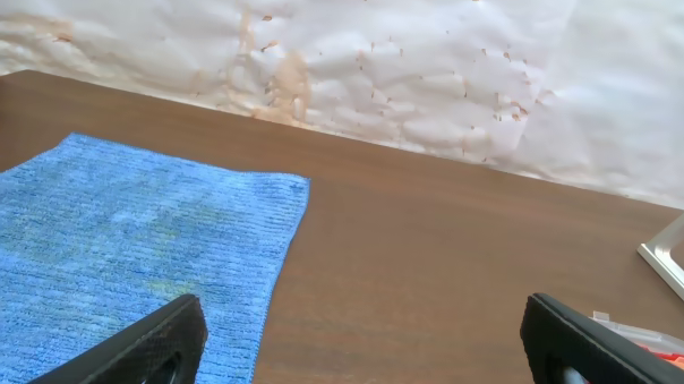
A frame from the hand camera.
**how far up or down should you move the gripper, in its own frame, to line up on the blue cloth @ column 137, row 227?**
11.5 cm down.

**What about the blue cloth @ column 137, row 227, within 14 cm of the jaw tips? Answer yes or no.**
No.

